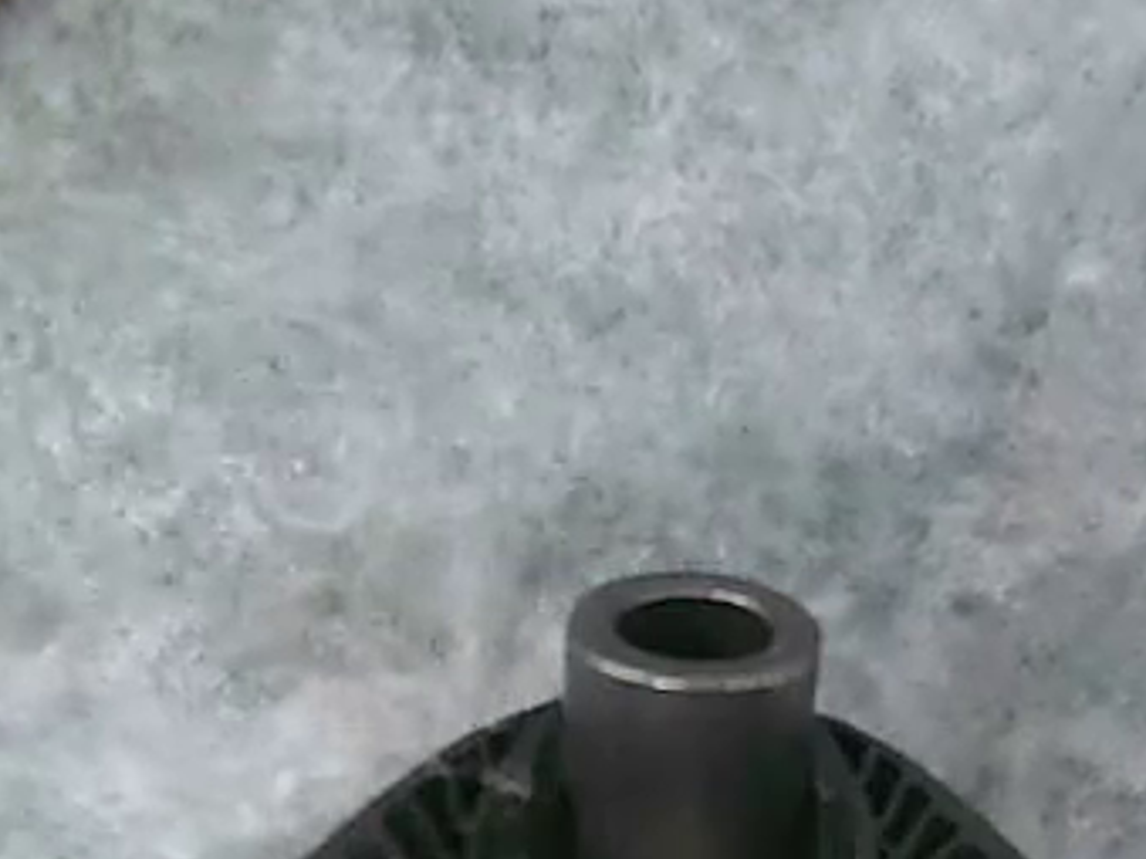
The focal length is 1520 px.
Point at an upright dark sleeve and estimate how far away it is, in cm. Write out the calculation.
Position in the image: (684, 718)
Edges: (576, 824), (813, 833)
Apparent size = sqrt((813 - 576)**2 + (833 - 824)**2) = 237 px
Actual size ~ 1.8 cm
Depth = focal length * actual size / apparent size = 1520 * 1.8 / 237 = 11.5 cm
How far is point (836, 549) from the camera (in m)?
0.15
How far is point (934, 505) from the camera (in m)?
0.15
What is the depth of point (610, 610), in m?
0.12
